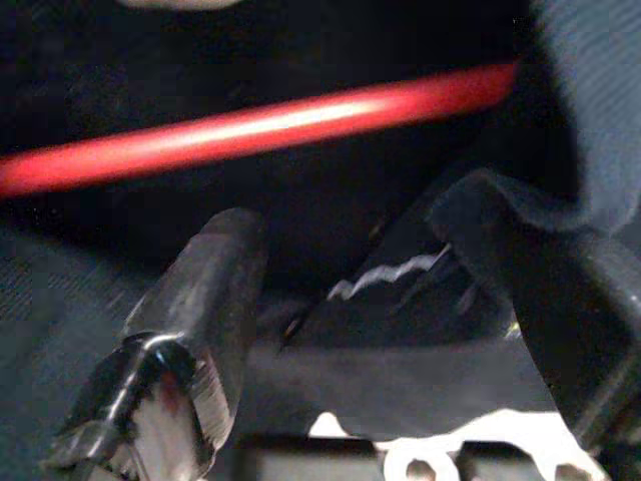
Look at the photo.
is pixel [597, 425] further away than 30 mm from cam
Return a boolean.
true
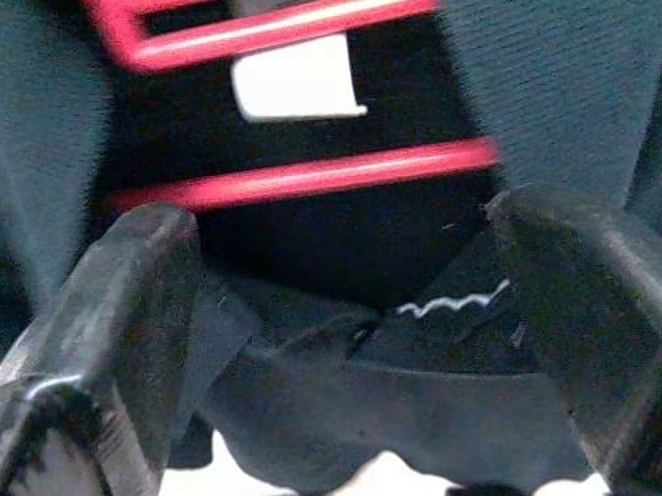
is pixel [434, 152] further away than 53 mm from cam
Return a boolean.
true
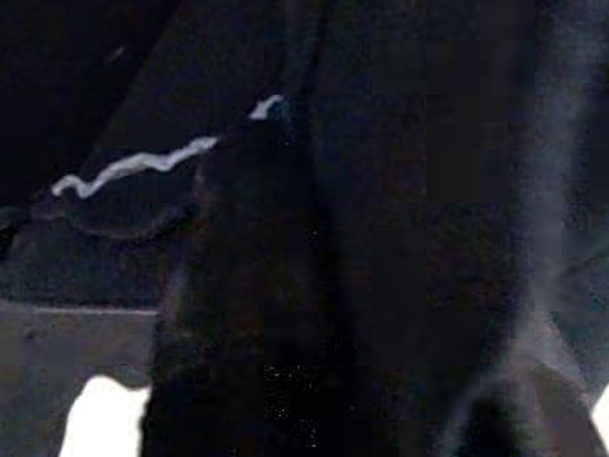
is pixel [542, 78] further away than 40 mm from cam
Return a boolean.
true
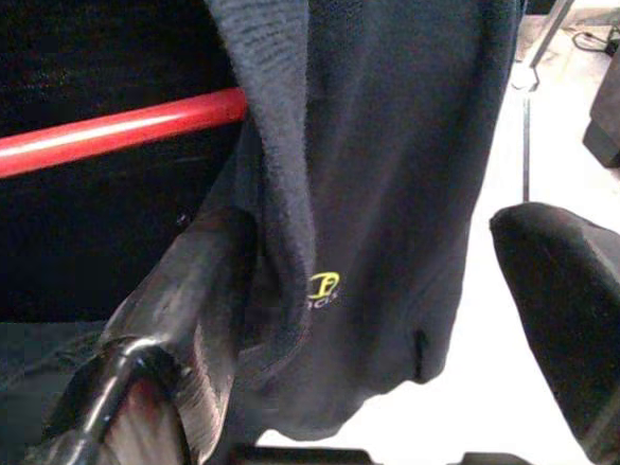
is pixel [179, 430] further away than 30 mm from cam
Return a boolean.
true
